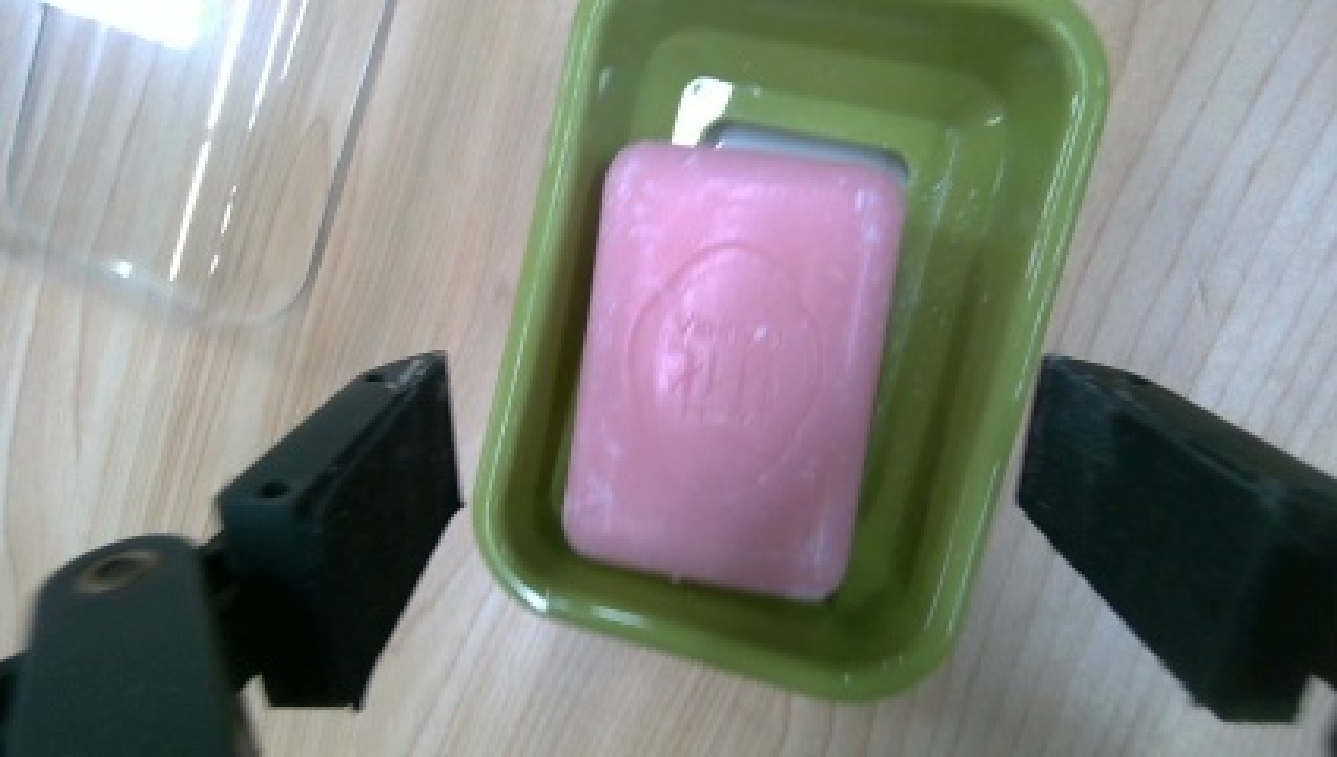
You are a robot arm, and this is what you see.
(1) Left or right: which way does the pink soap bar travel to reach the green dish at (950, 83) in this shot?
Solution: Right
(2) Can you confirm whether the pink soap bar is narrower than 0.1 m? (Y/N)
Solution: Y
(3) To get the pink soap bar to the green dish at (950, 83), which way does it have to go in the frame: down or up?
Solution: Up
